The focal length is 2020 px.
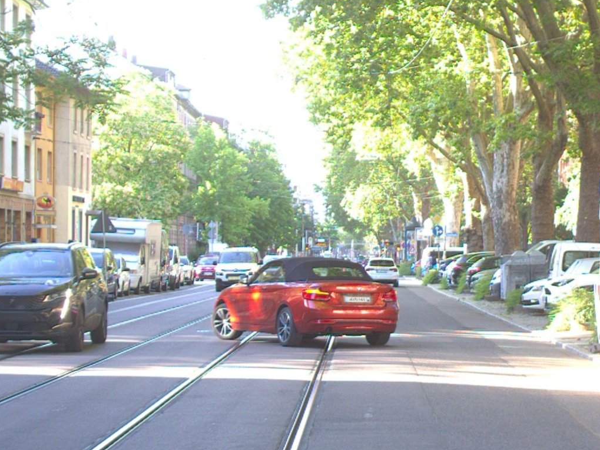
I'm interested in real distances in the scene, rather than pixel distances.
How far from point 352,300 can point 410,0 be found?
2875 centimetres

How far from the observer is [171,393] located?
21.1 meters

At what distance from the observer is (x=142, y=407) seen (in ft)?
63.6

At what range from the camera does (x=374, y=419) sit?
1828cm

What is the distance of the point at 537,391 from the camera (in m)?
22.2

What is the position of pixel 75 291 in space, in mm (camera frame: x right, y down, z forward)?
(-3361, 988, 30367)

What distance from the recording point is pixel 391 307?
31.4 meters

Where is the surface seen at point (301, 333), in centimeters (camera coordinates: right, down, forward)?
(3, 169, 3192)

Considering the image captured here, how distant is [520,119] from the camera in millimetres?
77195

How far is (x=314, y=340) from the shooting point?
3159 centimetres

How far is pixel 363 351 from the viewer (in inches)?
1186

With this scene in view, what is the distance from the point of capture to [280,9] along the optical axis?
64.0 meters

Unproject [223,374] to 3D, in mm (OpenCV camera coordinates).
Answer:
(-928, 1806, 24572)
